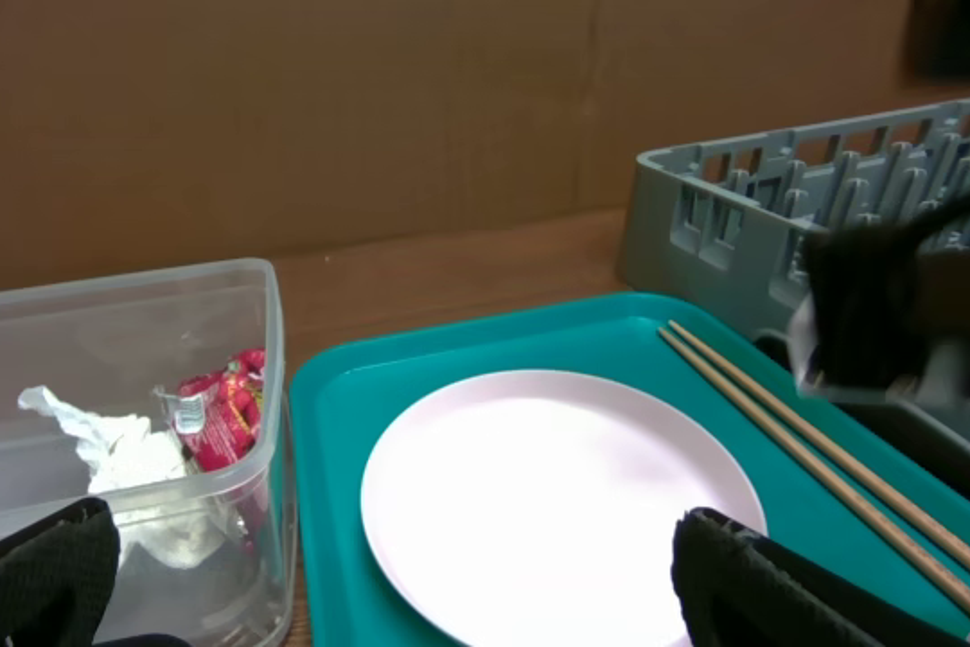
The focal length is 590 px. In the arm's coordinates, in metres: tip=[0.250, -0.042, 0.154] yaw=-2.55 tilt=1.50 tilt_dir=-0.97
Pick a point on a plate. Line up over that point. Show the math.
Plate: pixel (537, 469)
Going straight down, the gripper lands: below the image
Error right in the image ≈ 0.064 m
Error up in the image ≈ 0.165 m
Image right, in the arm's axes = (cos(yaw), sin(yaw)) = (cos(-2.55), sin(-2.55)) = (-0.830, -0.558)
Image up, in the arm's axes = (-sin(yaw), cos(yaw)) = (0.558, -0.830)
Move = error right × image right + error up × image up = 0.064 × (-0.830, -0.558) + 0.165 × (0.558, -0.830) = (0.039, -0.173) m
Goal = tip + move = (0.250, -0.042) + (0.039, -0.173) = (0.289, -0.215) m
Length of the move = √(0.039² + (-0.173)²) = 0.177 m
Already lined up (within 0.02 m)? 0.177 ≥ 0.02, so no
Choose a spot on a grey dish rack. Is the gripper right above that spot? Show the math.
Grey dish rack: pixel (733, 196)
Going straight down, the gripper lands: below the image
Error right in the image ≈ 0.218 m
Error up in the image ≈ 0.314 m
Image right, in the arm's axes = (cos(yaw), sin(yaw)) = (cos(-2.55), sin(-2.55)) = (-0.830, -0.558)
Image up, in the arm's axes = (-sin(yaw), cos(yaw)) = (0.558, -0.830)
Move = error right × image right + error up × image up = 0.218 × (-0.830, -0.558) + 0.314 × (0.558, -0.830) = (-0.006, -0.382) m
Goal = tip + move = (0.250, -0.042) + (-0.006, -0.382) = (0.244, -0.424) m
Length of the move = √((-0.006)² + (-0.382)²) = 0.382 m
Lined up (within 0.02 m)? 0.382 ≥ 0.02, so no
